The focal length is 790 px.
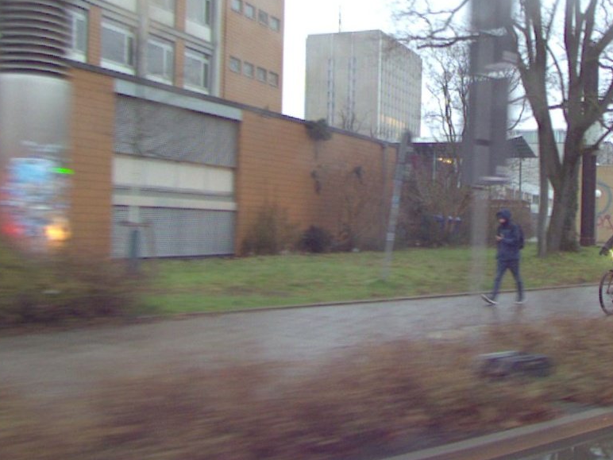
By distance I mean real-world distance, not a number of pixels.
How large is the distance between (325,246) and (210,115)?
7.06 meters

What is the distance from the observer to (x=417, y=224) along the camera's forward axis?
35.3 meters

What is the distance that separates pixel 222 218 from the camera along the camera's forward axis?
2567 centimetres

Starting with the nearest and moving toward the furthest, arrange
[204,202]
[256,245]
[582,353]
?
[582,353] < [204,202] < [256,245]

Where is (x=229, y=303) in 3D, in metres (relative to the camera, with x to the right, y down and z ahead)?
(-1.15, 1.07, 12.07)

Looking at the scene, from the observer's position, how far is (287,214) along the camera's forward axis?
1134 inches

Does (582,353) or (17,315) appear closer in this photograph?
(582,353)

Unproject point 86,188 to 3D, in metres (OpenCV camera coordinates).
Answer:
(-5.53, -1.01, 20.40)

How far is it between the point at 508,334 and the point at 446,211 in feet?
92.7

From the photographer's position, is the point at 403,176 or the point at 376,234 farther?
the point at 376,234

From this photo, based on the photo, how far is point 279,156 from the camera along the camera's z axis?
2828 cm

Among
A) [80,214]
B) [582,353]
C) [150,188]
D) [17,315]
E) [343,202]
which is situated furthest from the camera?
[343,202]

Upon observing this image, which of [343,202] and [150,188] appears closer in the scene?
[150,188]

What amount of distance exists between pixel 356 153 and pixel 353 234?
465 cm

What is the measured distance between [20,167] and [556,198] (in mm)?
17768

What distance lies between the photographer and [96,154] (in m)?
20.7

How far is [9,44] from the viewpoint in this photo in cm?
1015

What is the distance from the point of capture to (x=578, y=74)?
2334 cm

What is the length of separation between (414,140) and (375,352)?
8.81 metres

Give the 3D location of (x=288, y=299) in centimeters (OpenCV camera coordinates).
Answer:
(-27, 106, 1267)

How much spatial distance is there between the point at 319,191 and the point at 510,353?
2391 centimetres

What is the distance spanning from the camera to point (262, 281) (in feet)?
47.9

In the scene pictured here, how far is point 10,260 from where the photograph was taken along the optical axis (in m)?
9.77
